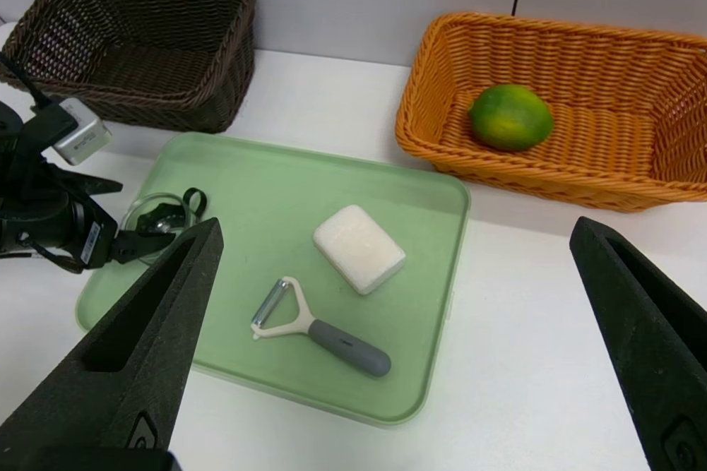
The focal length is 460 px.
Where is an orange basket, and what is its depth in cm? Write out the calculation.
Pixel: (636, 85)
Endpoints: (560, 199), (578, 24)
Apparent span = sqrt((578 - 560)^2 + (199 - 24)^2) = 176 px
Real span: about 18.3 cm
Distance from the camera = focal length * real span / apparent span = 460 * 18.3 / 176 = 47.8 cm
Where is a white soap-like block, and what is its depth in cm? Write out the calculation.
Pixel: (359, 248)
Endpoints: (330, 217), (387, 279)
Apparent span = sqrt((387 - 330)^2 + (279 - 217)^2) = 84 px
Real span: about 8.9 cm
Distance from the camera = focal length * real span / apparent span = 460 * 8.9 / 84 = 48.7 cm
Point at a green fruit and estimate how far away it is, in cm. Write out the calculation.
Pixel: (510, 114)
Endpoints: (472, 127), (547, 107)
Apparent span = sqrt((547 - 472)^2 + (127 - 107)^2) = 78 px
Real span: about 7.4 cm
Distance from the camera = focal length * real span / apparent span = 460 * 7.4 / 78 = 43.6 cm
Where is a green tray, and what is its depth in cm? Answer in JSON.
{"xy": [277, 188], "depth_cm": 53.5}
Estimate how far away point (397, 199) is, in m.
0.509
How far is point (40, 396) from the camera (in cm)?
6.8
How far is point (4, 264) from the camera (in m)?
0.539
